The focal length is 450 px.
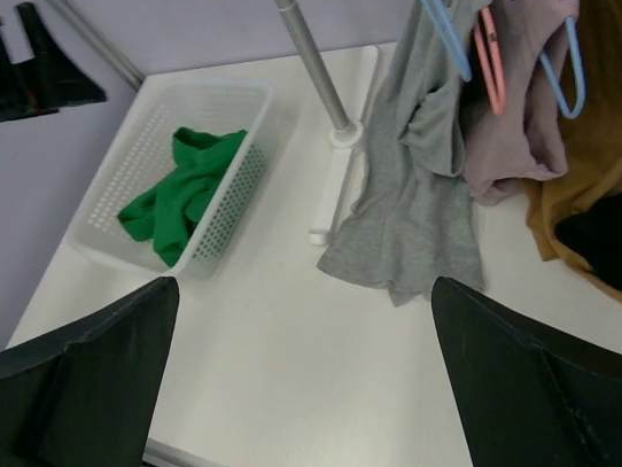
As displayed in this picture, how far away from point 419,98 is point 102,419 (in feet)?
1.863

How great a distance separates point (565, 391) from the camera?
7.4cm

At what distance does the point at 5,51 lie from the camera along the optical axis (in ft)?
1.432

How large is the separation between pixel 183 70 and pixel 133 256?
46.6cm

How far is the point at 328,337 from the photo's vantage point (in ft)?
1.882

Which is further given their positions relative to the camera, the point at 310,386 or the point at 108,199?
the point at 108,199

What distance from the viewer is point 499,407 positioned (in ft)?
0.327

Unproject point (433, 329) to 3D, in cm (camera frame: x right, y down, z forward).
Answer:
(14.3, 11.3, 52.9)

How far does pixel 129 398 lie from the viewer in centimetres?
11.1

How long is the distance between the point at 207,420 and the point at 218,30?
27.46 inches

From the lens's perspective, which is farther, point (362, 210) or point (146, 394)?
point (362, 210)

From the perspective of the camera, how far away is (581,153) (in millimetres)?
482

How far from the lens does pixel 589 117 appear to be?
18.38 inches

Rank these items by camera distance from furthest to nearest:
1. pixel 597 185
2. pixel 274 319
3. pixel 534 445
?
pixel 274 319, pixel 597 185, pixel 534 445

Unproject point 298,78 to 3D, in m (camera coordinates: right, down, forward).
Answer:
(-0.022, -0.288, 0.830)

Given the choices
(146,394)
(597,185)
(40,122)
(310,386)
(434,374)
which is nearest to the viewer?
(146,394)

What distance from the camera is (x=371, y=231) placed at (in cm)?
62.0

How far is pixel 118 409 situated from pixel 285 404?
481mm

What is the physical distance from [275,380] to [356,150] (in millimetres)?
351

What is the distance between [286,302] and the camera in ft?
2.038

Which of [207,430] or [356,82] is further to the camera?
[356,82]

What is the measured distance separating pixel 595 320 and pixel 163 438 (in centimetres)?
54.3

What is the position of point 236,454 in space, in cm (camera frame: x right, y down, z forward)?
(-9.1, 27.2, 54.9)
